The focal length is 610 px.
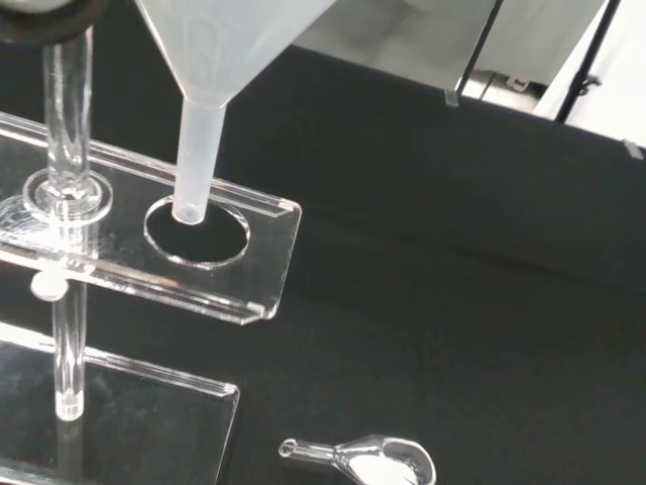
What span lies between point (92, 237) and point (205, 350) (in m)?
0.216

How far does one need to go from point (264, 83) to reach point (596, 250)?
429mm

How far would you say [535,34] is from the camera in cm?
199.6

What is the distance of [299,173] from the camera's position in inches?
25.13

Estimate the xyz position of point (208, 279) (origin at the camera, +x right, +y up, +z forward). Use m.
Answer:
(-0.048, -0.015, 0.254)

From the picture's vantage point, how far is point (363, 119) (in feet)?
2.468

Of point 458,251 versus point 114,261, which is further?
point 458,251

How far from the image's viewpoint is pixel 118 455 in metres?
0.376

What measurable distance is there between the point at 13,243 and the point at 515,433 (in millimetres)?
388

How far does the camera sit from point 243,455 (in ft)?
1.329

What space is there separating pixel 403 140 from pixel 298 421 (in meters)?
0.414

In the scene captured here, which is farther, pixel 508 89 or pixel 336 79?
pixel 508 89

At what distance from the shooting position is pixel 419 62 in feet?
4.274

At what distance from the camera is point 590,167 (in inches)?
32.80

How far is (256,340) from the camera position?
473mm

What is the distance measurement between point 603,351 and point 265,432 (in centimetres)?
34.0

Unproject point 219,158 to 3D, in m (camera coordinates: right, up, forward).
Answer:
(-0.107, 0.086, 0.618)

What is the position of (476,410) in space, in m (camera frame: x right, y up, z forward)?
(0.119, -0.132, 0.487)

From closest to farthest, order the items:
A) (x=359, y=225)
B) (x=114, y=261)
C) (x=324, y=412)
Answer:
1. (x=114, y=261)
2. (x=324, y=412)
3. (x=359, y=225)

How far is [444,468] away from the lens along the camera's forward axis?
0.442 m

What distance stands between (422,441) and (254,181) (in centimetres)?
29.4

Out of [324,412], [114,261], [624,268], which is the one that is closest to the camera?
[114,261]

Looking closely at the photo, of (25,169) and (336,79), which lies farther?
(336,79)
